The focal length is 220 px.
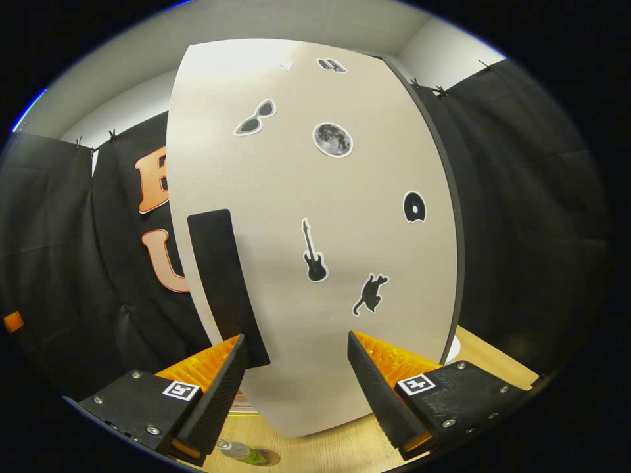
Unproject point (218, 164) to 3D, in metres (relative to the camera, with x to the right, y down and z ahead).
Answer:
(-0.069, -0.060, 0.131)

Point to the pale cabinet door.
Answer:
(323, 249)

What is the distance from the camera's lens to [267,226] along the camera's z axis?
0.144 meters

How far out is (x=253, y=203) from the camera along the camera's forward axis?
0.461 ft

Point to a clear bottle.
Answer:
[238, 450]

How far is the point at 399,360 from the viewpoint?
0.090m

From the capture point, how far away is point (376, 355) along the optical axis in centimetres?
10.2

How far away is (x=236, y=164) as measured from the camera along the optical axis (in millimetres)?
135

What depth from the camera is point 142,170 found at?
1.873 feet

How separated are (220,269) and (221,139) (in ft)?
0.358

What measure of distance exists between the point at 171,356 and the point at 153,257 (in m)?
0.521

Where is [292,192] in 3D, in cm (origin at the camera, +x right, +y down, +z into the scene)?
(-1.7, -3.6, 14.9)

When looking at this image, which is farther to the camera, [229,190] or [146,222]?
[146,222]

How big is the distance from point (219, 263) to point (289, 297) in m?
0.061

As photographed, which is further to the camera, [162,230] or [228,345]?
[162,230]

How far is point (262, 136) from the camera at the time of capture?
0.139 m

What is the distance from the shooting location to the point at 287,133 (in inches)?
5.71

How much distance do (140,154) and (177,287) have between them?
65.5 cm

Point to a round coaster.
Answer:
[271,456]
